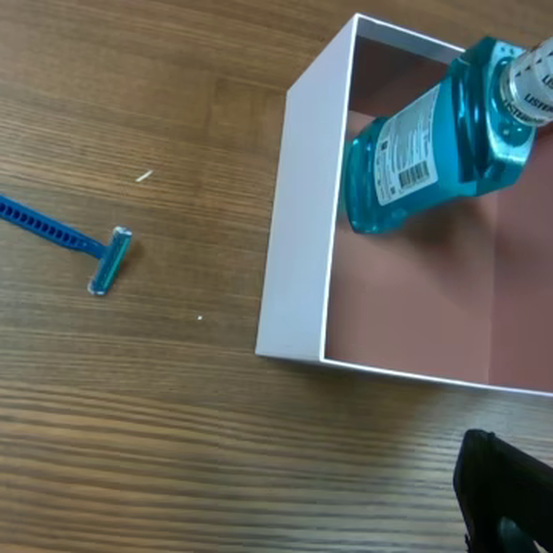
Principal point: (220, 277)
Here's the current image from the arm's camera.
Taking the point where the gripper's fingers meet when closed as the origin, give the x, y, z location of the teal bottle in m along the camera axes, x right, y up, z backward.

0.116, 0.099, -0.167

